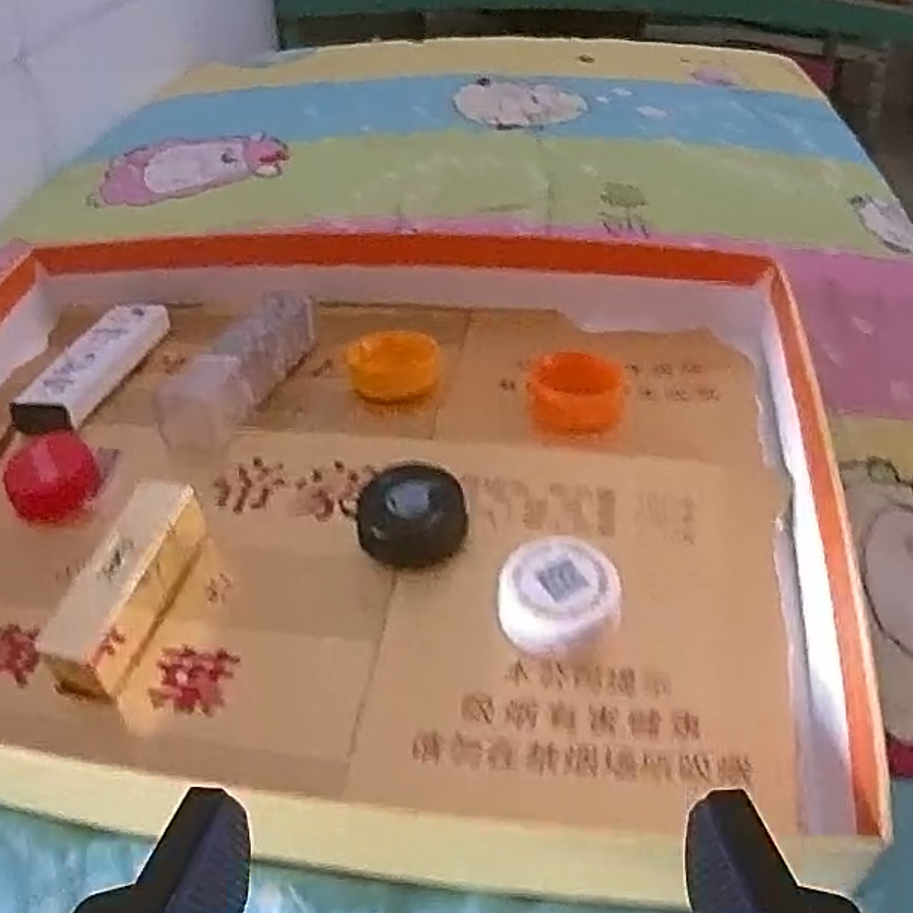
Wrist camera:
Question: Let me know whether the black cap located at (412,509) exceeds 60 millimeters in width.
A. No B. Yes
Answer: A. No

Question: Find the distance between the black cap located at (412,509) and the camera.
A. 491 millimeters B. 243 millimeters
Answer: B. 243 millimeters

